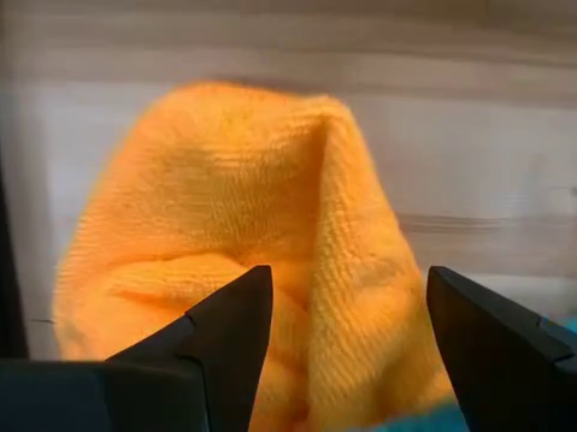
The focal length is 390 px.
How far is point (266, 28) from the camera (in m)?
0.12
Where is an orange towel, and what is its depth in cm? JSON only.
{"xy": [257, 205], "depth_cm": 12.1}
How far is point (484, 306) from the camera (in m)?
0.08
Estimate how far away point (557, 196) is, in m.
0.14
